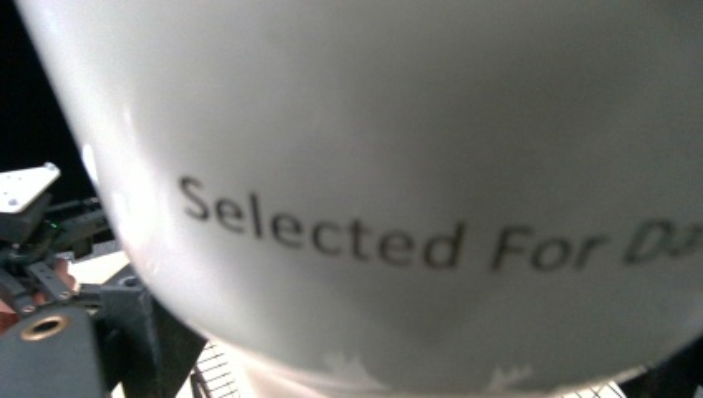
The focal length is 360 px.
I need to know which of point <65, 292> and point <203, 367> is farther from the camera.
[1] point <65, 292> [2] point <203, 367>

2

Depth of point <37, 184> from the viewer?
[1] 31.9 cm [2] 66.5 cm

1

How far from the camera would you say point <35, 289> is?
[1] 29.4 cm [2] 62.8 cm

1

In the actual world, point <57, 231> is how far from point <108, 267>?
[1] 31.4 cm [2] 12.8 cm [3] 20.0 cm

2

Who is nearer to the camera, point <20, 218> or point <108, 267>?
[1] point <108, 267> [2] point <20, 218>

2

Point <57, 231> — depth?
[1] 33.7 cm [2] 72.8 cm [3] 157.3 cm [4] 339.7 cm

1

